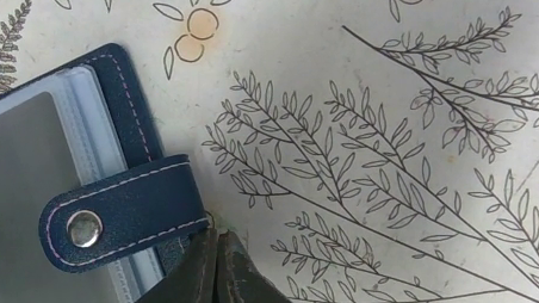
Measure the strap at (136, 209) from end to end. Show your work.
Actual size: about 4.3 cm
Opposite edges: (41, 243), (195, 188)
Apparent size = sqrt((195 - 41)^2 + (243 - 188)^2) = 164 px
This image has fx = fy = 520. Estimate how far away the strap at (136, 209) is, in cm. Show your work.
Depth = focal length * actual size / apparent size = 520 * 4.3 / 164 = 13.6 cm
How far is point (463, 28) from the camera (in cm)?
13.4
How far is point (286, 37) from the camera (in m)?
0.145
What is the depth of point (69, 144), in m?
0.148
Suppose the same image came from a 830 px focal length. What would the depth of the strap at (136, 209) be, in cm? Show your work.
Depth = focal length * actual size / apparent size = 830 * 4.3 / 164 = 21.8 cm
